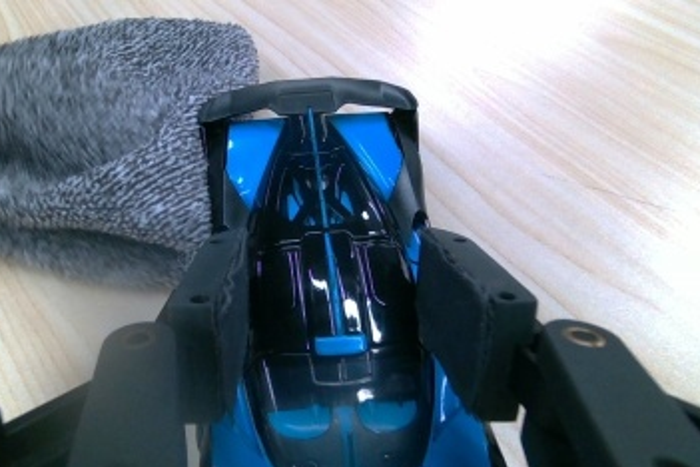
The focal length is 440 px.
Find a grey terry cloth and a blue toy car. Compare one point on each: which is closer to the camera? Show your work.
Grey terry cloth: at (78, 194), depth ≈ 12.7 cm
Blue toy car: at (348, 412), depth ≈ 8.1 cm
Compare the depths: 8.1 < 12.7
Closer: blue toy car
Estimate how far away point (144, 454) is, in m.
0.045
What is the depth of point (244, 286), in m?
0.084
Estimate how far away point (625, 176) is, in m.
0.162
